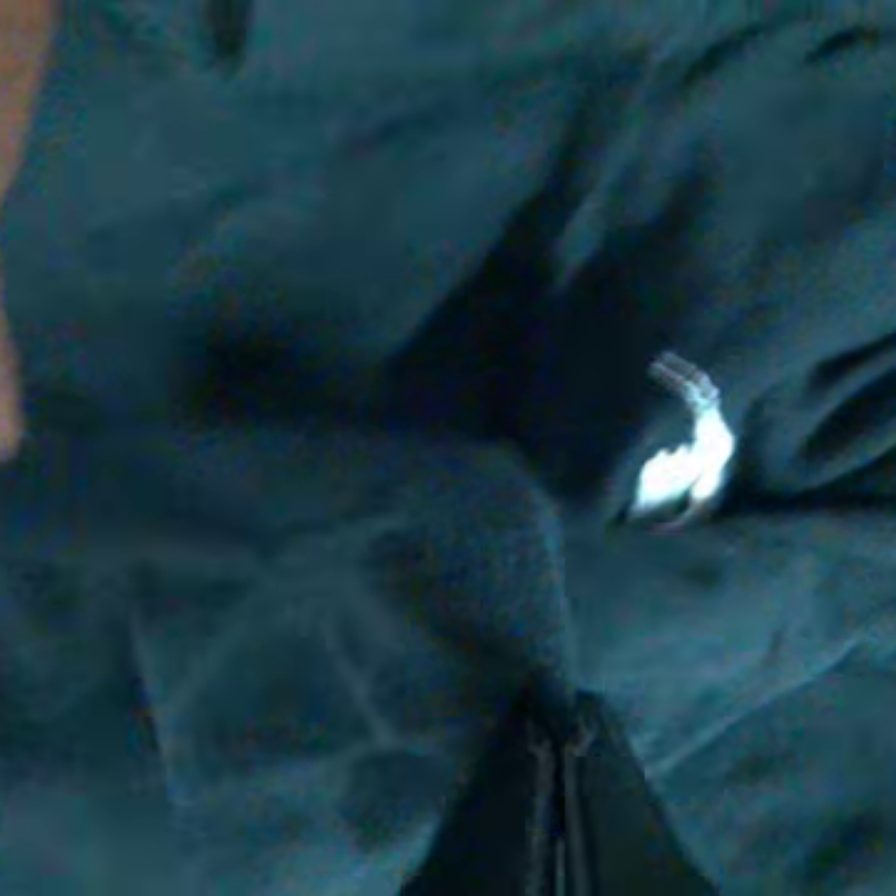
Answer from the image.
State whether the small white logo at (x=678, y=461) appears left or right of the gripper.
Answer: Right.
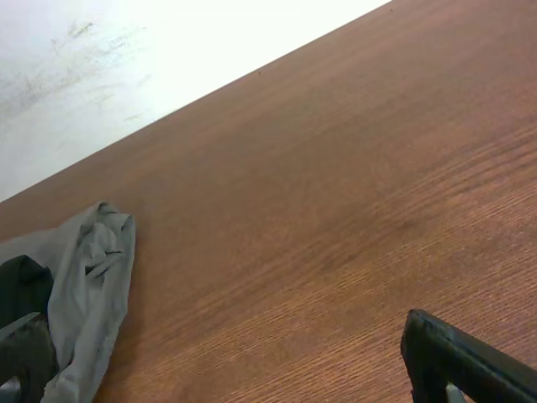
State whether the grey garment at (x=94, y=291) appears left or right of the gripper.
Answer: Left.
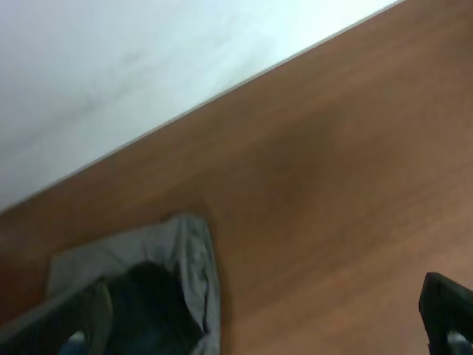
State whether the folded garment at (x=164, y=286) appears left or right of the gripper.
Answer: Left.
